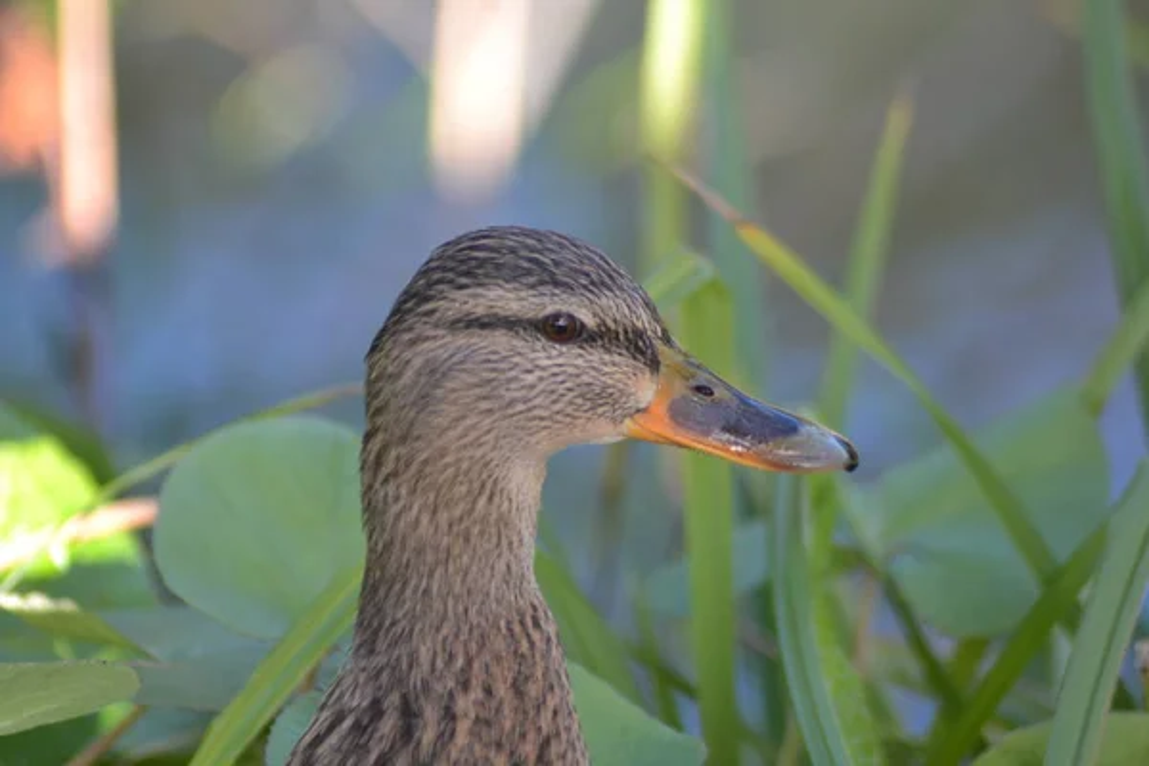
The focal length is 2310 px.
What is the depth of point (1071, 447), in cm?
60.9
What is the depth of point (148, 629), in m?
0.547
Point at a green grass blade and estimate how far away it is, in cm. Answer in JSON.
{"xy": [899, 366], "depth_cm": 56.1}
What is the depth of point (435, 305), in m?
0.470
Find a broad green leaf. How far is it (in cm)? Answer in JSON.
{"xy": [968, 527], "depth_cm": 60.7}
